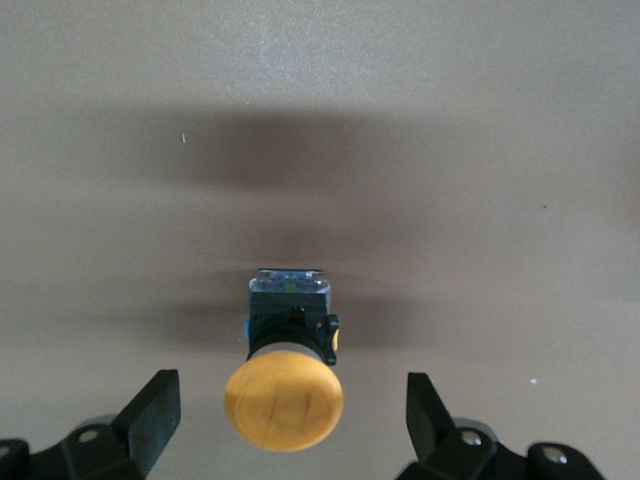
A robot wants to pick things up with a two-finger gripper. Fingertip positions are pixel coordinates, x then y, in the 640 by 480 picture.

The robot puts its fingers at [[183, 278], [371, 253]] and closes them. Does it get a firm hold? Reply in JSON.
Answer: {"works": false, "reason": "misses"}

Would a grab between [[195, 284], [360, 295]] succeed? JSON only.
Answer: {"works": false, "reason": "slips"}

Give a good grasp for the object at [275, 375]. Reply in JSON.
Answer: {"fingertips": [[207, 349], [361, 353]]}

